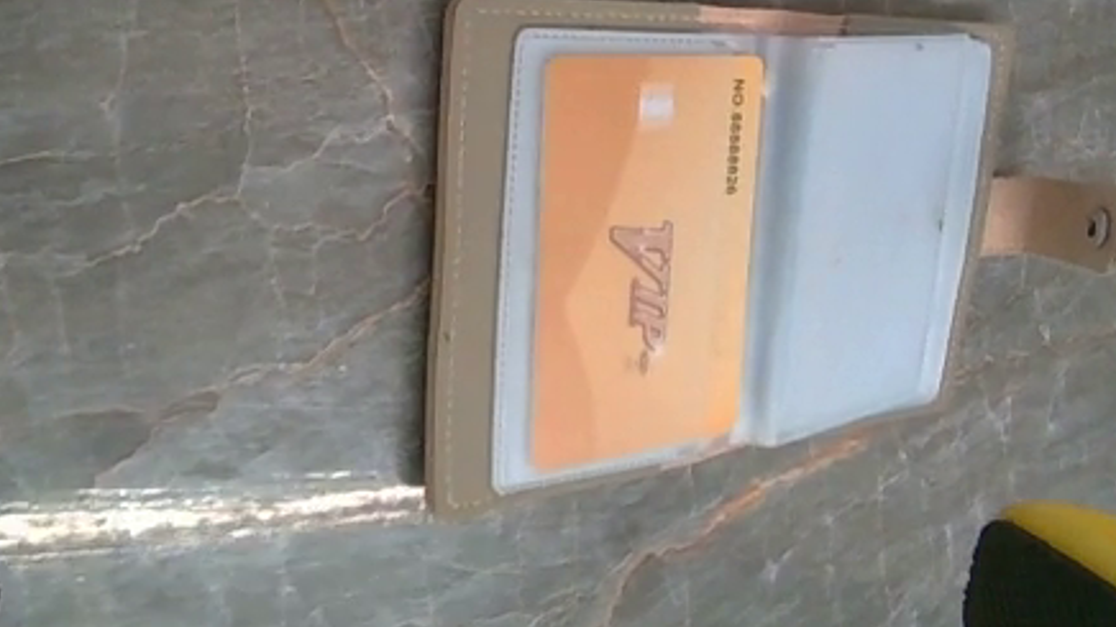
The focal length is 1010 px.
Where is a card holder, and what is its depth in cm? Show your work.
Location: (723, 257)
Endpoints: (771, 445), (790, 10)
Apparent span = √((790 - 771)² + (445 - 10)²) = 435 px
Real span ≈ 10.0 cm
Depth = focal length × real span / apparent span = 1010 × 10.0 / 435 = 23.2 cm
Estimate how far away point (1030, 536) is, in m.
0.085
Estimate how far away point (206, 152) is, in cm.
17.5
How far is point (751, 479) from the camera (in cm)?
24.9
